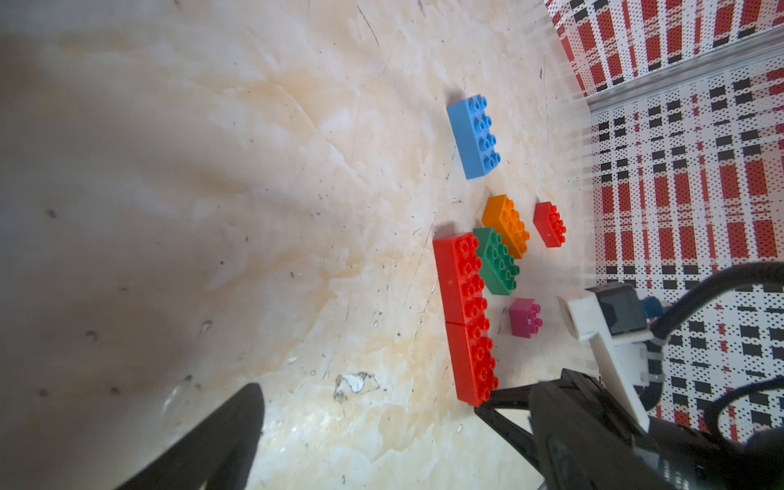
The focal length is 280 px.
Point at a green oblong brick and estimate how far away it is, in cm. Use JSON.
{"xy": [497, 262], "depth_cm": 25.0}
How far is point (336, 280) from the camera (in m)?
0.154
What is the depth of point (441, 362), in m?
0.218
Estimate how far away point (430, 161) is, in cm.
22.2
